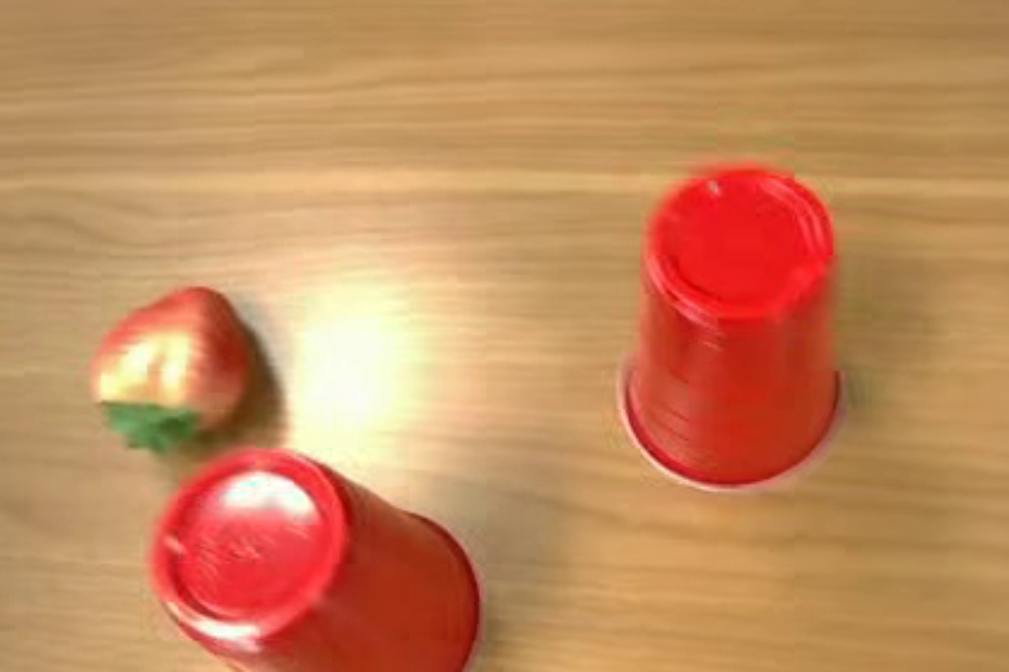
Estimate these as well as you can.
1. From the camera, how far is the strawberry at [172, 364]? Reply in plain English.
The strawberry at [172, 364] sits 38.5 cm from the camera.
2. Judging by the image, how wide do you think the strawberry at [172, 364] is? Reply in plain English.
To grasp the strawberry at [172, 364], the gripper must open about 6.5 cm.
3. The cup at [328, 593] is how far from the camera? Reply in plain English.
The range from the camera to the cup at [328, 593] is 27.6 cm.
